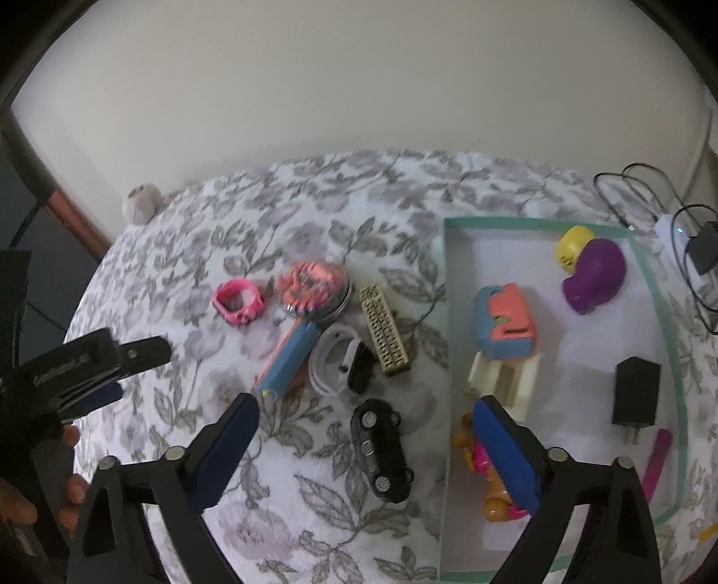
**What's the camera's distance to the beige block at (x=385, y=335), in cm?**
21.3 centimetres

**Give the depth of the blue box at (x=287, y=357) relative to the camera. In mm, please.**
199 millimetres

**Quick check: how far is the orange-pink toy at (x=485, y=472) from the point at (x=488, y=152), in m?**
0.433 metres

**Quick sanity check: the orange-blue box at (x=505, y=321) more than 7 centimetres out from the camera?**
yes

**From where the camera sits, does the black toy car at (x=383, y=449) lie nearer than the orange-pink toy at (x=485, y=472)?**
no

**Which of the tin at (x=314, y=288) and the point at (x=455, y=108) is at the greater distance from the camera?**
the point at (x=455, y=108)

